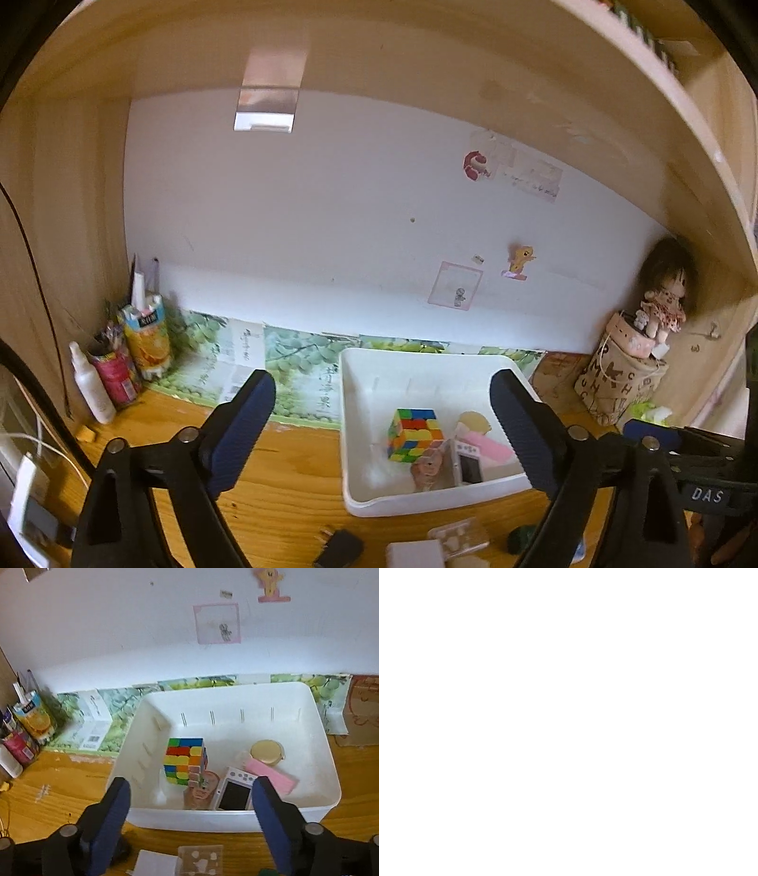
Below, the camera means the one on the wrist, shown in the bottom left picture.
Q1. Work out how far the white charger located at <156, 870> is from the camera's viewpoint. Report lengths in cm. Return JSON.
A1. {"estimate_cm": 27.7}

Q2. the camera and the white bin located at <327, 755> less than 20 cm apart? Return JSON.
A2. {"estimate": false}

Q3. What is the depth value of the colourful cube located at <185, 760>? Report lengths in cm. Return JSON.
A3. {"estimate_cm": 34.9}

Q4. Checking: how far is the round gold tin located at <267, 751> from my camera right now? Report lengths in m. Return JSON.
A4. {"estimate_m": 0.397}

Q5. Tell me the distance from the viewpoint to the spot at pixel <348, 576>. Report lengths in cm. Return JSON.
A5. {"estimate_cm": 25.6}

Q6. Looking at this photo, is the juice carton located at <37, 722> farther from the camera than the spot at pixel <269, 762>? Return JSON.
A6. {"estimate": true}

